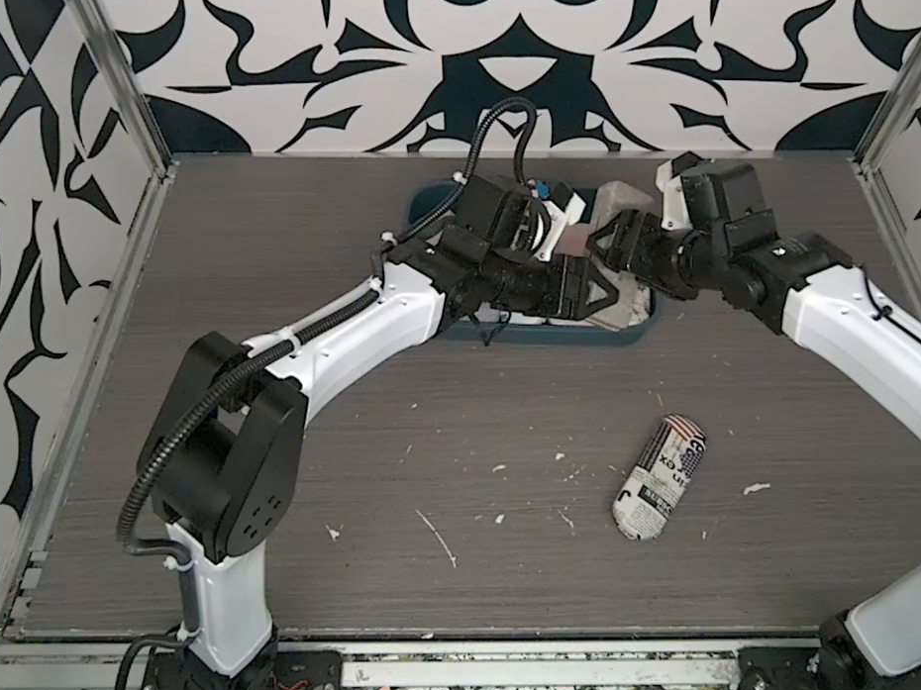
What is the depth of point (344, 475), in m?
0.904
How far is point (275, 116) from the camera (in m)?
1.210
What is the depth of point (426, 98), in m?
1.192
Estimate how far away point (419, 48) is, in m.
1.119
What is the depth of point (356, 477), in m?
0.900
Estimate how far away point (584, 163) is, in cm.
124.7
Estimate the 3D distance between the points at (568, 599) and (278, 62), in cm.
83.6
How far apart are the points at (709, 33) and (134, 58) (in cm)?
85.8
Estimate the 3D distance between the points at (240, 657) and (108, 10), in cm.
85.8
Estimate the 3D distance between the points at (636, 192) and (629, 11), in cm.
34.8
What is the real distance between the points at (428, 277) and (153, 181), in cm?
81.5
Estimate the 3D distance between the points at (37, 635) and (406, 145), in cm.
82.5
